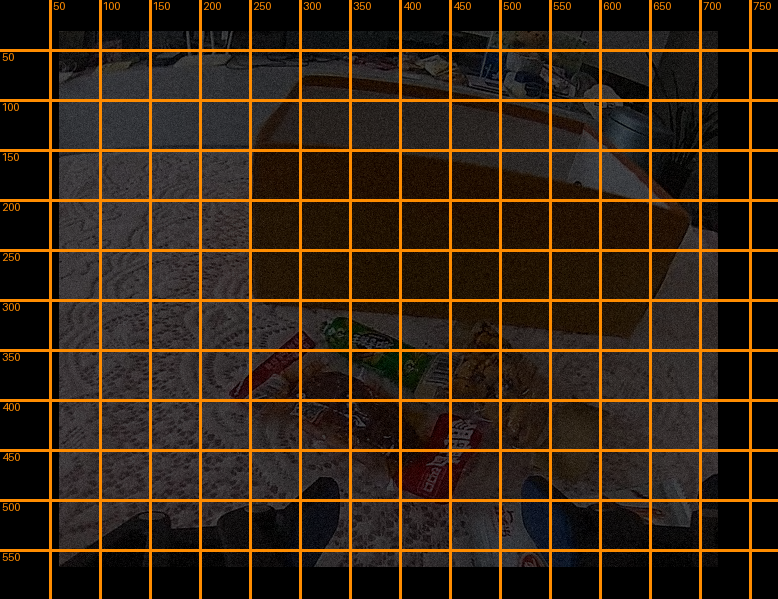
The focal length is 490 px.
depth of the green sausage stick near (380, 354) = 0.276 m.
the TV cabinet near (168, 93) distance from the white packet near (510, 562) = 1.795 m.
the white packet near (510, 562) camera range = 0.189 m.
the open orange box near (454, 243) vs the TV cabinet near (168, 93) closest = The open orange box.
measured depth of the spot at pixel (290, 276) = 0.313 m.
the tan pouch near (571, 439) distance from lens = 0.245 m.
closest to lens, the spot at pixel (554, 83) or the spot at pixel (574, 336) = The spot at pixel (574, 336).
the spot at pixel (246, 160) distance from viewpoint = 0.525 m.
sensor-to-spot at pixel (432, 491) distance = 0.211 m.
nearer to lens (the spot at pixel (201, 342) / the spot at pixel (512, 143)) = The spot at pixel (201, 342).
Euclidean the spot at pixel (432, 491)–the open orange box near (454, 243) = 0.155 m.
